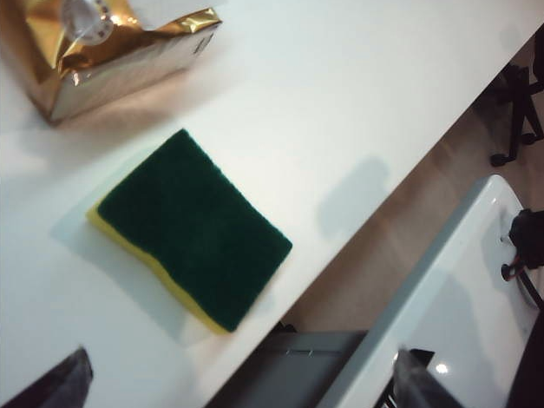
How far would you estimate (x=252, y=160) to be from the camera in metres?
0.289

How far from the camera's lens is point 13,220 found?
204 millimetres

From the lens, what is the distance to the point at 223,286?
22.6 centimetres

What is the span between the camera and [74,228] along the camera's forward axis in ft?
0.716

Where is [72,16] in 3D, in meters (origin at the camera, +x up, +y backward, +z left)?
(0.084, -0.178, 0.089)

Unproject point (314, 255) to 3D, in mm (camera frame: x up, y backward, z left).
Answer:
(-40, -302, -33)

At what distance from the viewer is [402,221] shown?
143.8 cm

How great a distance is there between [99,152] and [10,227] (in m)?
0.060

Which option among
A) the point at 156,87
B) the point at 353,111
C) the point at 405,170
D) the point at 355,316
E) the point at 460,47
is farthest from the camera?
the point at 355,316

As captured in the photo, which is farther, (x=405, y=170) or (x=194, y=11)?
(x=405, y=170)

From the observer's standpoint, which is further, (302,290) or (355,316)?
(355,316)

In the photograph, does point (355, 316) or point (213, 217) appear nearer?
point (213, 217)

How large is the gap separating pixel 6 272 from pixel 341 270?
3.645 ft

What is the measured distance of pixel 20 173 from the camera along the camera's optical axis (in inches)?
8.25

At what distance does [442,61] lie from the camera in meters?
0.454

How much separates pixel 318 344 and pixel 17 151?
0.452 meters

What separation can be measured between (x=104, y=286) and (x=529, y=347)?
1.494 ft

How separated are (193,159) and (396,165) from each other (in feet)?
0.723

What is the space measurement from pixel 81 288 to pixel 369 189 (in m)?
0.239

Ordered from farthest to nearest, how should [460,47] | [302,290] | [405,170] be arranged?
[460,47]
[405,170]
[302,290]

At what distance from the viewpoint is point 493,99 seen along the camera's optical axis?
1.987 metres

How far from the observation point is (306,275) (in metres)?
0.295

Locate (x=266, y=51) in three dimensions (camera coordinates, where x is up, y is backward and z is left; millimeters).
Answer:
(121, -315, 4)
